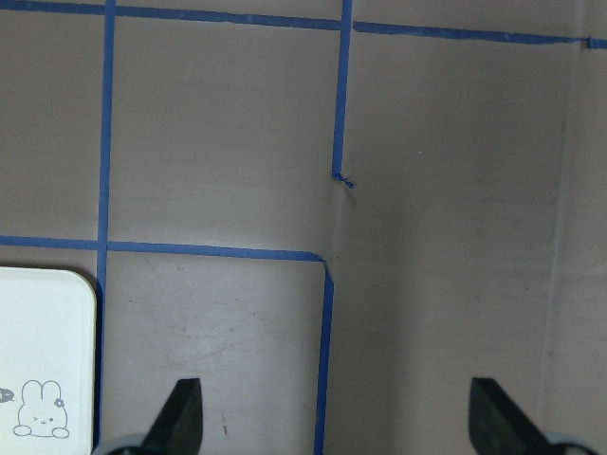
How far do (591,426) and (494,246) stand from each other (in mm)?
231

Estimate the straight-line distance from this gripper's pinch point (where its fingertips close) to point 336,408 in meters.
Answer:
0.346

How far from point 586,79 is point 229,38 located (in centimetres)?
37.4

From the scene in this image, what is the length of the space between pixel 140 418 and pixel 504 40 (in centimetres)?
55.6

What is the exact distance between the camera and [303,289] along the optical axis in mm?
469

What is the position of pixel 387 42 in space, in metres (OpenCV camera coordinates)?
(0.084, -0.193, 0.453)

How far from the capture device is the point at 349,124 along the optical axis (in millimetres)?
458

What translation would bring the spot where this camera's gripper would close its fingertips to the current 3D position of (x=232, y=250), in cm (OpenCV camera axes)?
(-9.0, -3.5, 30.5)

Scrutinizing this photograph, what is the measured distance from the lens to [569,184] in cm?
46.6

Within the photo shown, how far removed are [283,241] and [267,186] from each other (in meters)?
0.060

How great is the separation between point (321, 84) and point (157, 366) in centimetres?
34.5

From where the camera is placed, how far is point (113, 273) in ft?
1.524

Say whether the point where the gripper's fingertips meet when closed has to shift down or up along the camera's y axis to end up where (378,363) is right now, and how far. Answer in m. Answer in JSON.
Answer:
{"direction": "down", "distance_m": 0.088}

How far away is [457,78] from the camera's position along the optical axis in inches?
18.00

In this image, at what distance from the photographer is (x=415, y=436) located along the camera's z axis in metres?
0.481

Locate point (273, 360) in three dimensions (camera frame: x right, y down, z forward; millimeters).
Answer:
(-35, 141, 473)

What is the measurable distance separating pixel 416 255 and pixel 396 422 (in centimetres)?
18.4

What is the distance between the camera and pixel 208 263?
46.5 cm

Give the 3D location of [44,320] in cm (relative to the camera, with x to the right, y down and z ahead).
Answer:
(-27.7, 9.7, 46.4)

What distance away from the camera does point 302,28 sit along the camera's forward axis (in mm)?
452

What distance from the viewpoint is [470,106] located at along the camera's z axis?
45.9 cm

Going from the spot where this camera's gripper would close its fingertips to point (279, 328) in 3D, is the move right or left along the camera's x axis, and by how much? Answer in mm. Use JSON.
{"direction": "left", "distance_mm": 41}
